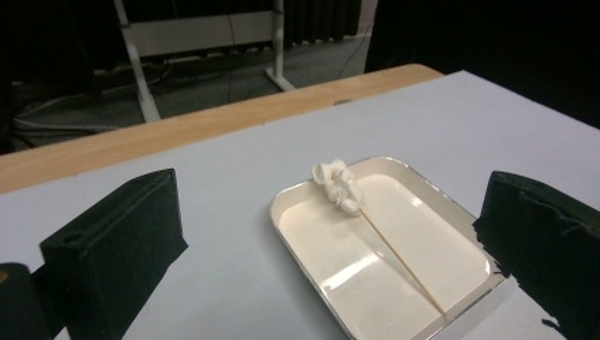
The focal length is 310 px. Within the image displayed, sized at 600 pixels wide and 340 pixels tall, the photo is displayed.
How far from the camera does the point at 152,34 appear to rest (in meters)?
1.43

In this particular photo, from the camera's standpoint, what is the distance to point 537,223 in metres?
0.07

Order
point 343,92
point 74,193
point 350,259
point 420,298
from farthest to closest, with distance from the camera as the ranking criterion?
point 343,92 → point 74,193 → point 350,259 → point 420,298

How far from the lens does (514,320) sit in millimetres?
209

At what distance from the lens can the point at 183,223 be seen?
0.838 ft

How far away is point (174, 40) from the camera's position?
4.921 ft

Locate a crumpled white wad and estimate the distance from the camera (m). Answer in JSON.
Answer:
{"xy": [337, 186], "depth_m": 0.260}

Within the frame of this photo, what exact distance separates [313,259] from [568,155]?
34.6 cm

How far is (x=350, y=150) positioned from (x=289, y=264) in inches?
6.29

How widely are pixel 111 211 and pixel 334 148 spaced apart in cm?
29.3

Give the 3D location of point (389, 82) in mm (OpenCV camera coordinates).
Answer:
(154, -151, 527)

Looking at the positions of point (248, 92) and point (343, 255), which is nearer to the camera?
point (343, 255)

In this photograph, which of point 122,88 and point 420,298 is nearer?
point 420,298

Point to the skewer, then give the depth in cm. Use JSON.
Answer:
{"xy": [396, 254], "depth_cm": 23.8}

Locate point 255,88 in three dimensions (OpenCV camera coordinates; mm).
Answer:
(-257, -472, 1769)

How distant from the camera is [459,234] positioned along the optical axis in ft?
0.85

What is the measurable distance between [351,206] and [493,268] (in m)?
0.12

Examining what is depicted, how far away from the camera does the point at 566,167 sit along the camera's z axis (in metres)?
0.34

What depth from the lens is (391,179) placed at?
0.31 metres
